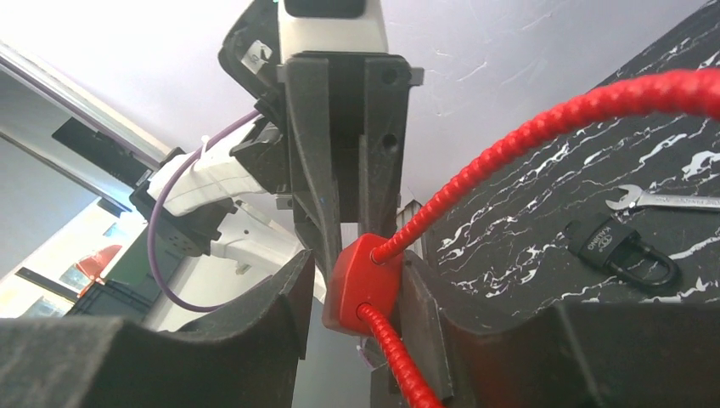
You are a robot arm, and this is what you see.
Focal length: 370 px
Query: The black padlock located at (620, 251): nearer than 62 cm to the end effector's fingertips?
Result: Yes.
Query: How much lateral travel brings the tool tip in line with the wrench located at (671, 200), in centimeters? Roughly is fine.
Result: right by 34
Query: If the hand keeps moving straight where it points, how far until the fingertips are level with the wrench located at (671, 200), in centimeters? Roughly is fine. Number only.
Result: 17
